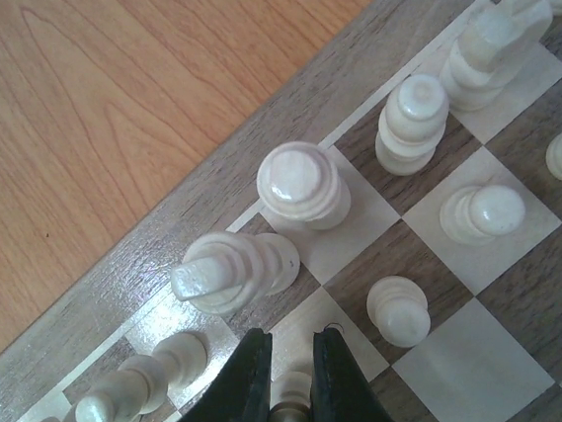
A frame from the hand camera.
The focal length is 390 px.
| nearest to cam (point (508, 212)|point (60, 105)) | point (508, 212) |
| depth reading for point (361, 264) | 11.3cm |
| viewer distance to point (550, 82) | 10.5cm |
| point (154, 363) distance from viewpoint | 10.0cm |
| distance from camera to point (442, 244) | 10.8cm |
